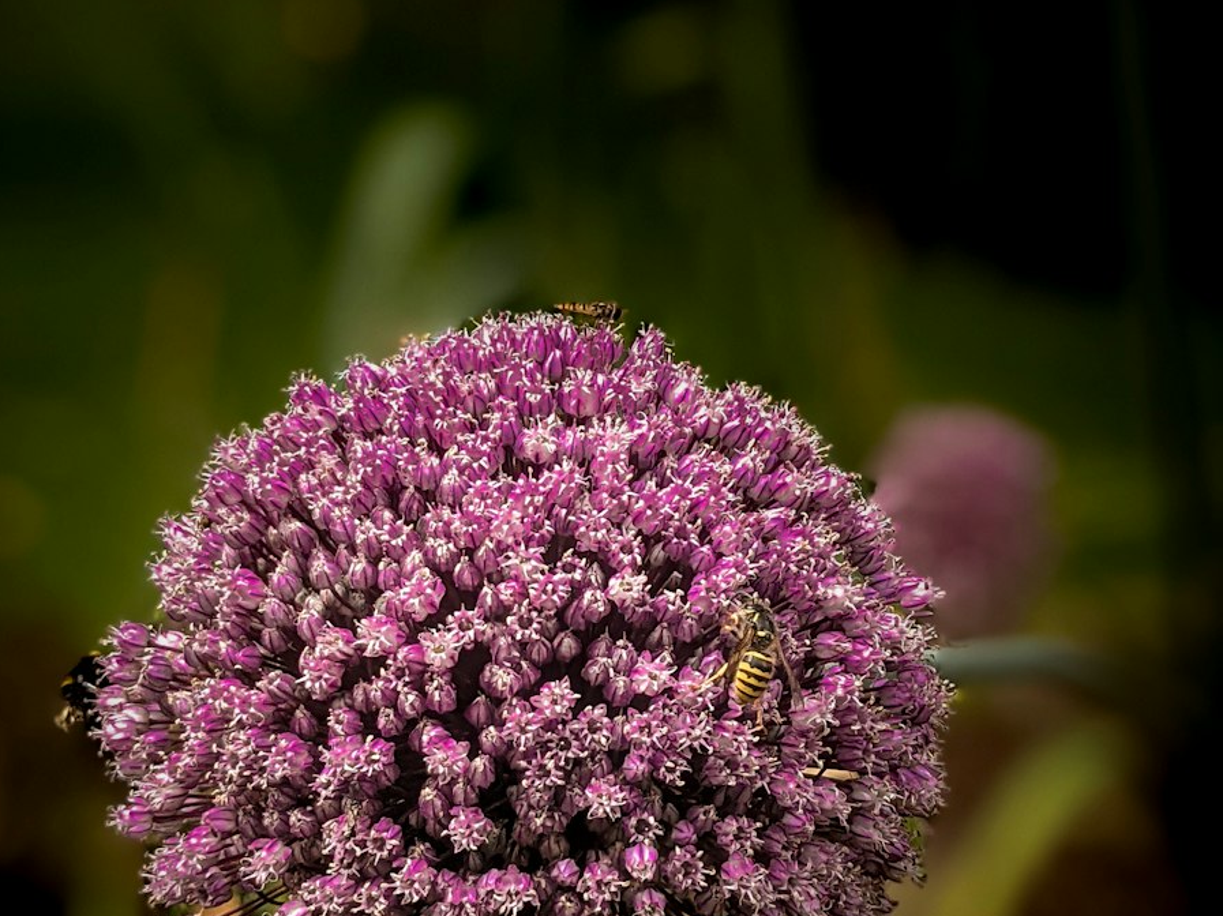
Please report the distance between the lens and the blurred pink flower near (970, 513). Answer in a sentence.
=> Its depth is about 37.4 centimeters.
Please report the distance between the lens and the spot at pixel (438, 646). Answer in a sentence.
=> Its depth is about 19.1 centimeters.
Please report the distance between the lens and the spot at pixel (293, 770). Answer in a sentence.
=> Its depth is about 19.2 centimeters.
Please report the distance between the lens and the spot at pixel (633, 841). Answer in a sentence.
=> Its depth is about 18.6 centimeters.
